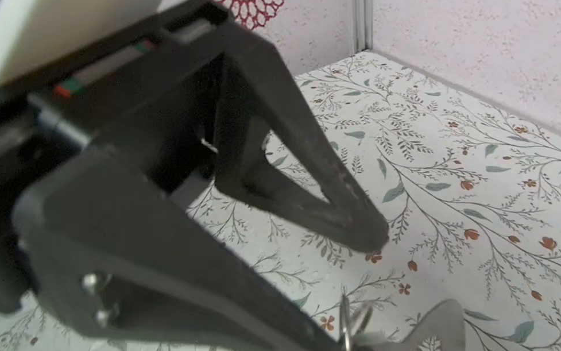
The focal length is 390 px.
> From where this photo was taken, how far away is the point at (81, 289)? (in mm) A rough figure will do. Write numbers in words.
One hundred nine millimetres
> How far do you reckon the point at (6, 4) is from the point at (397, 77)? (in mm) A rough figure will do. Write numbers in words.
Six hundred forty-three millimetres
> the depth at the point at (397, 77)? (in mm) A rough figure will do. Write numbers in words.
Six hundred fifty-eight millimetres
